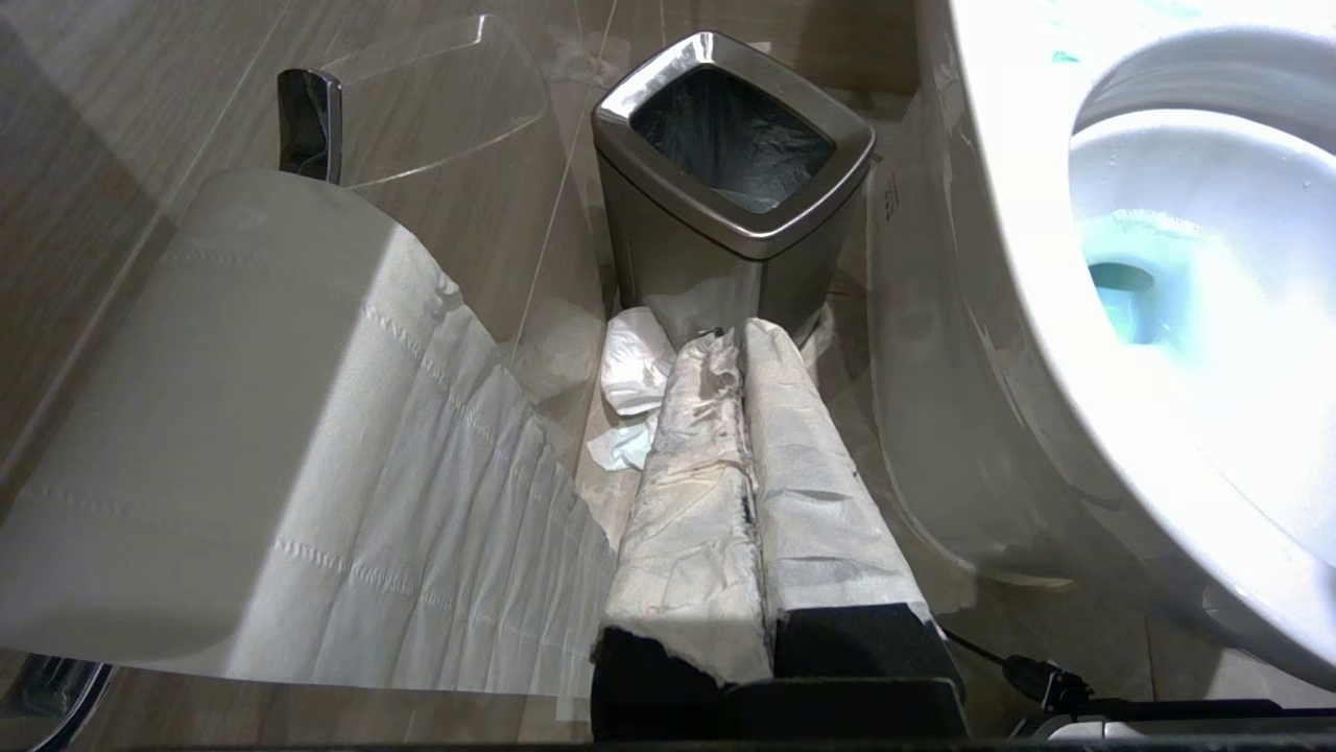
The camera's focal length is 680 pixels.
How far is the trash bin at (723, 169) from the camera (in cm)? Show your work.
Real span ≈ 29.1 cm
Endpoints: (659, 319), (771, 59)
Apparent span = sqrt((771 - 659)^2 + (319 - 59)^2) = 283 px
Distance = focal length * real span / apparent span = 680 * 29.1 / 283 = 69.9 cm
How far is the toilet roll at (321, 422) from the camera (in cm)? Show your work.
Real span ≈ 10.2 cm
Endpoints: (290, 681), (349, 194)
Apparent span = sqrt((349 - 290)^2 + (681 - 194)^2) = 491 px
Distance = focal length * real span / apparent span = 680 * 10.2 / 491 = 14.1 cm
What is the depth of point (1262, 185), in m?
0.515
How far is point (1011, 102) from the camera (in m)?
0.426
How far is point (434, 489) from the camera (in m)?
0.185
